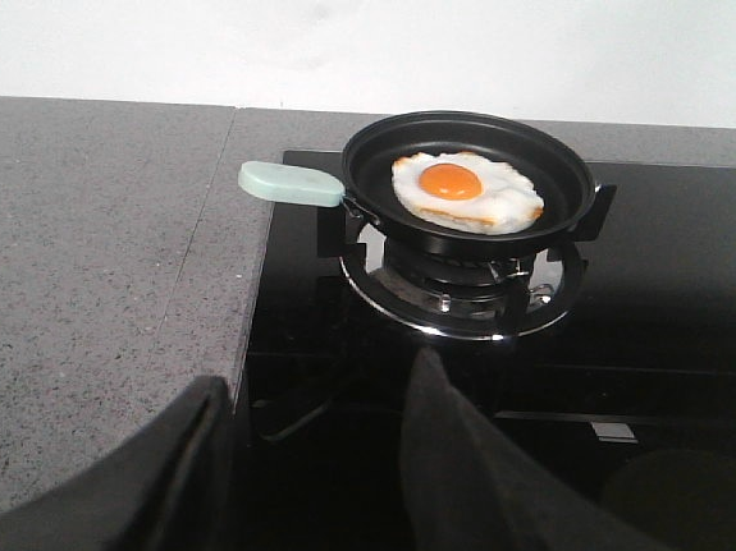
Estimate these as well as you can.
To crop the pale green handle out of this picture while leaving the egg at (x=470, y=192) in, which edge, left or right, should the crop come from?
left
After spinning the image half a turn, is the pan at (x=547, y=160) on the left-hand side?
yes
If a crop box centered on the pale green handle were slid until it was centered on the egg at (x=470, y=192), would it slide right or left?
right
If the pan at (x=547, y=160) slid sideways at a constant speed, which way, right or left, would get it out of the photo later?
left
